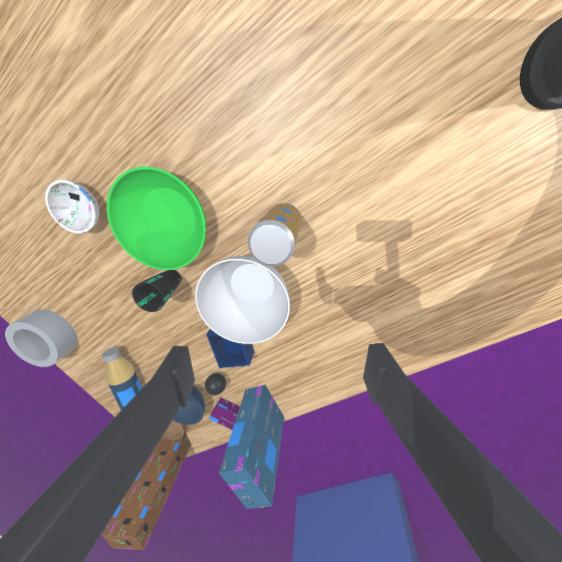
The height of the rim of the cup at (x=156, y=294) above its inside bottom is 73 mm.
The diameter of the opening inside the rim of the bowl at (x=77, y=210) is 74 mm.
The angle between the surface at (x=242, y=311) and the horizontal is 55 degrees.
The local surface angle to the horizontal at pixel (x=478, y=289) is 0 degrees.
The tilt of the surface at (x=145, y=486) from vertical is 0 degrees.
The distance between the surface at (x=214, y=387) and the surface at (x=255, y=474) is 166 mm.
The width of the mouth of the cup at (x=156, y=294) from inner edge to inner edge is 48 mm.
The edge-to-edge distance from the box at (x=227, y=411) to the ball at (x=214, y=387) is 37 mm.
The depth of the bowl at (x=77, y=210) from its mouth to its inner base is 26 mm.
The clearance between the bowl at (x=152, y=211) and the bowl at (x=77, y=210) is 31 mm.
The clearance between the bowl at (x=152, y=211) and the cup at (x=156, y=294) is 10 mm.
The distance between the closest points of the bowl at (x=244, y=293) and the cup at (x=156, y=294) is 49 mm.
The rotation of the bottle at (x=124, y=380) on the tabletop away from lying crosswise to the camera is 83 degrees.
